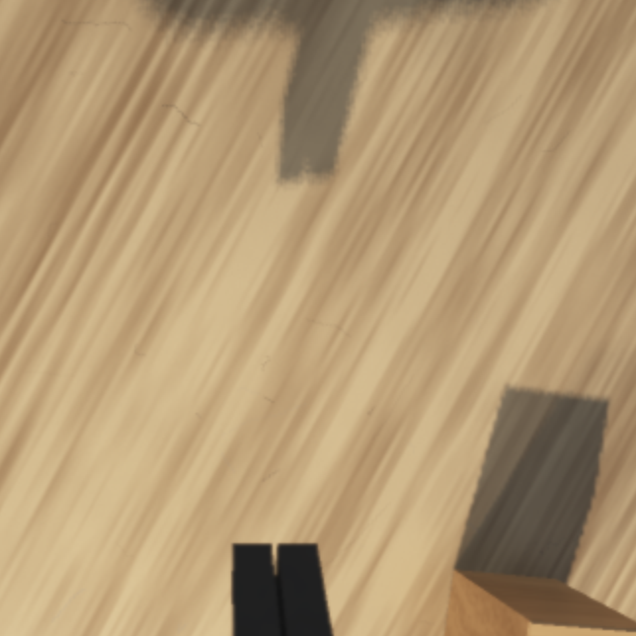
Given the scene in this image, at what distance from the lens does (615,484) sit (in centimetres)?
21.6

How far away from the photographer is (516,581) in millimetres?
196

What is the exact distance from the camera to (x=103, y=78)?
18.4cm

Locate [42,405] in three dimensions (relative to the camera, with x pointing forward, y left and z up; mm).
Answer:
(170, 82, -26)

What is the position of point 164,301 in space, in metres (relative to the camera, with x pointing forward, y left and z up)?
(0.183, 0.047, 0.005)

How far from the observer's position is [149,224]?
183 millimetres

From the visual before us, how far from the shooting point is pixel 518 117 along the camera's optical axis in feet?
0.71

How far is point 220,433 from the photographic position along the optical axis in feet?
0.60

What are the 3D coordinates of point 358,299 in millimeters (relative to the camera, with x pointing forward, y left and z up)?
(198, -11, 5)

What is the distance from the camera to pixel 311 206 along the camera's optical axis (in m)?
0.20

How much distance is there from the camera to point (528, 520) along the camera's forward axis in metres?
0.21

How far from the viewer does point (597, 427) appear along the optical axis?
0.22m
